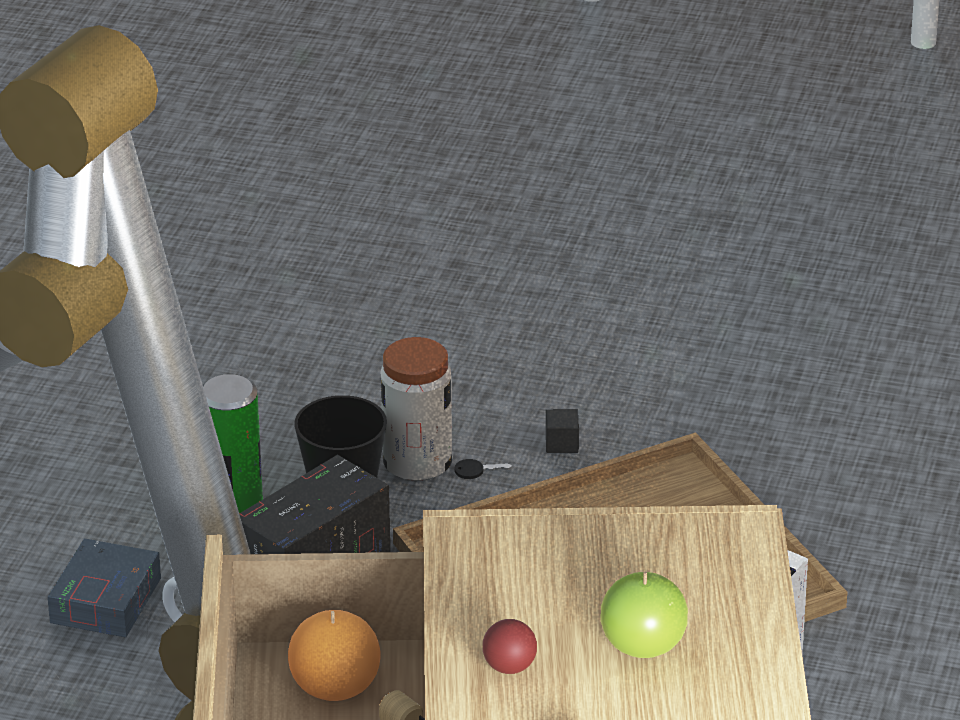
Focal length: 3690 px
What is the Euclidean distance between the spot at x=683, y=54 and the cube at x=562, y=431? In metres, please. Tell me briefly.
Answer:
Roughly 0.75 m in a straight line.
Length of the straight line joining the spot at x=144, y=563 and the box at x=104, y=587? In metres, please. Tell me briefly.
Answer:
~0.05 m
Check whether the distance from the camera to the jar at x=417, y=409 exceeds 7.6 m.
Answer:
No.
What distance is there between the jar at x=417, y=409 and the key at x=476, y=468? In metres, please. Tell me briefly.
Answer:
Approximately 0.10 m.
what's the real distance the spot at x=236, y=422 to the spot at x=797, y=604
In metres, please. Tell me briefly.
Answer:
Roughly 0.56 m in a straight line.
